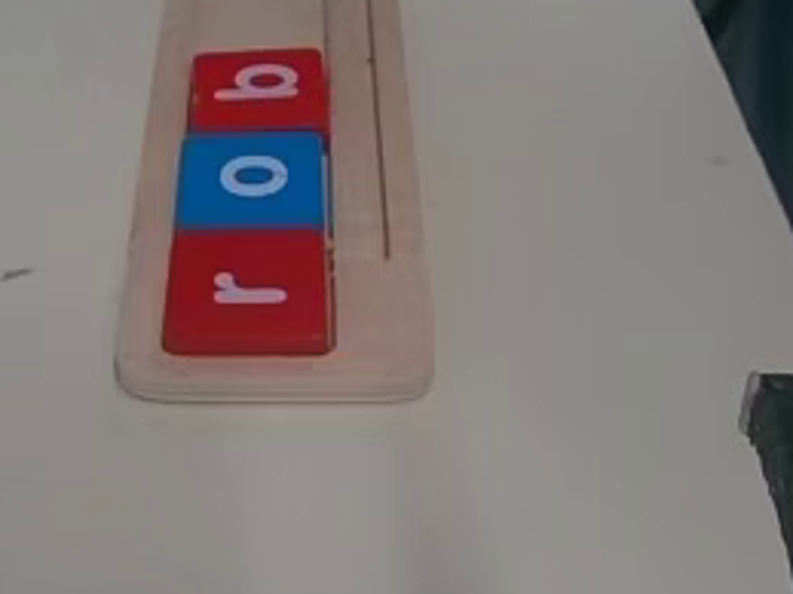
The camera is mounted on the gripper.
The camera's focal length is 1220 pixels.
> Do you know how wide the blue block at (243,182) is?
Around 3.0cm across.
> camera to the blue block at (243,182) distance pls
The blue block at (243,182) sits about 24.5cm away.
